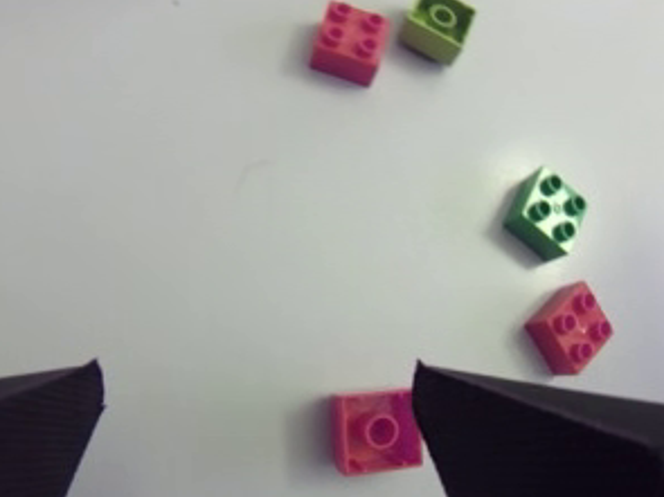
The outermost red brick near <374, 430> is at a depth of 19.2 centimeters.
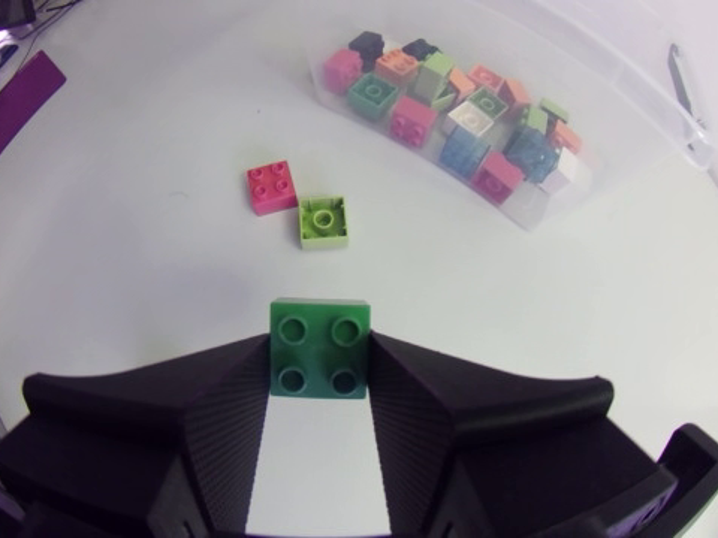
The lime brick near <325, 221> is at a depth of 23.5 centimeters.
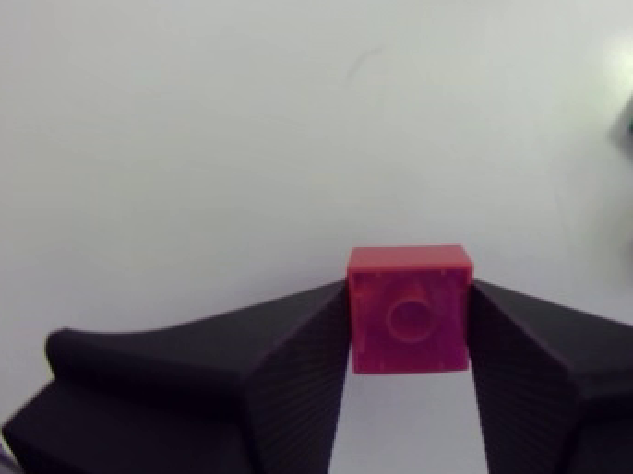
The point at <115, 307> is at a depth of 19.1 centimeters.
